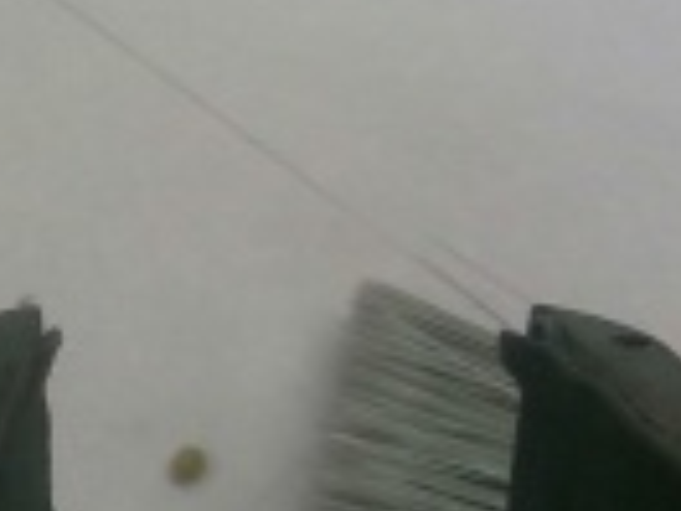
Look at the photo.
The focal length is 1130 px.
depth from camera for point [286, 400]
About 16 centimeters.
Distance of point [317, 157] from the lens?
About 19 centimeters.
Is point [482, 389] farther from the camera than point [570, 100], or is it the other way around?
Point [570, 100].
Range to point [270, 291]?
About 17 centimeters.
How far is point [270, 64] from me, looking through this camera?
About 20 centimeters.
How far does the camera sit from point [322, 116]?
About 20 centimeters.
